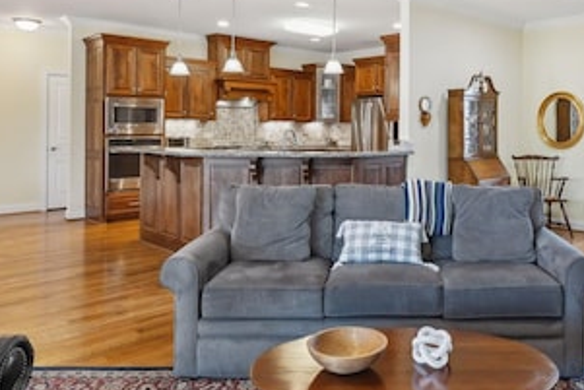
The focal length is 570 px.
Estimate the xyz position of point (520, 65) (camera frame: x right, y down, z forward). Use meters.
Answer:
(3.02, -1.71, 6.94)

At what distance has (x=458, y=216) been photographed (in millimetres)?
3320

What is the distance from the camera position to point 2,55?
8495mm

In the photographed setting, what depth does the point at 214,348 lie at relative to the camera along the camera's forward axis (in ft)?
9.87

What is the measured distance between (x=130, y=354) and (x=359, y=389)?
1902 mm

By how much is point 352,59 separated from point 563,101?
4234mm

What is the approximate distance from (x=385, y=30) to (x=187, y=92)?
9.78 feet

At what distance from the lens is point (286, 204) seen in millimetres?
3473

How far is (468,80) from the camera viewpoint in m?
6.21

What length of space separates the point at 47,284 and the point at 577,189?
5699 mm

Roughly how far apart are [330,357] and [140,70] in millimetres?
6724

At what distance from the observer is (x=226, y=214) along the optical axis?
144 inches

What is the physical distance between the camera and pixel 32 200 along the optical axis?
9.01 metres

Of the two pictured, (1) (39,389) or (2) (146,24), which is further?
(2) (146,24)

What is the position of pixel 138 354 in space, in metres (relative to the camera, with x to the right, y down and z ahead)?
(-0.81, 0.86, 3.44)

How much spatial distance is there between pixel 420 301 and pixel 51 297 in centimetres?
295

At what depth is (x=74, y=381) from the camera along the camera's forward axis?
10.2ft

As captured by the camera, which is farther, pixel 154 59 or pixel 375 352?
pixel 154 59

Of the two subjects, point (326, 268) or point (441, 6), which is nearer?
point (326, 268)

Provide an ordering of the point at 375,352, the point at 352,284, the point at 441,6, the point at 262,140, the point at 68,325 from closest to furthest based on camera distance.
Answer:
the point at 375,352, the point at 352,284, the point at 68,325, the point at 441,6, the point at 262,140

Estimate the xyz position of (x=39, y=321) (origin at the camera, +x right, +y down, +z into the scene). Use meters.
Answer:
(-1.57, 0.78, 4.08)

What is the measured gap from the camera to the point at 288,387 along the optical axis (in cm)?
194

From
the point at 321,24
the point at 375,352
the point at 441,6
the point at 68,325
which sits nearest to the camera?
the point at 375,352
